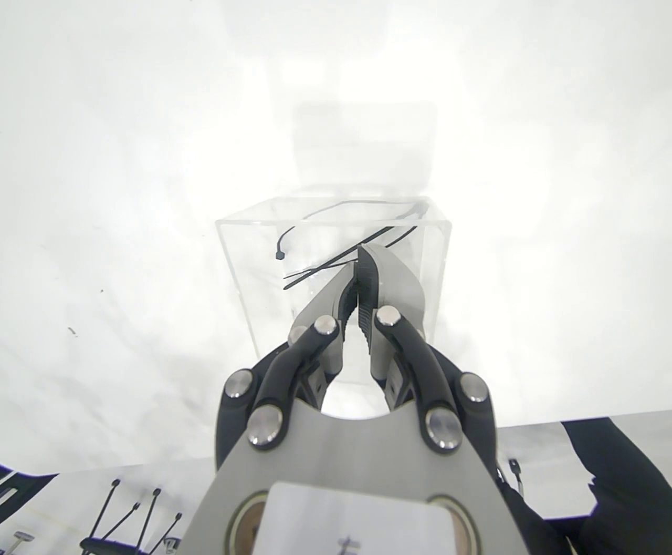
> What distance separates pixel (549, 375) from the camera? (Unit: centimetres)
16.1
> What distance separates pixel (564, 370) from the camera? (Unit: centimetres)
15.7
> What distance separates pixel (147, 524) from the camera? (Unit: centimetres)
236.9
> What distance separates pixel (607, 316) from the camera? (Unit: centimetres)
13.7
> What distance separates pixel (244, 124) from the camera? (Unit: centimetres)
11.7
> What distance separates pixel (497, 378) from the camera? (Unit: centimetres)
16.9
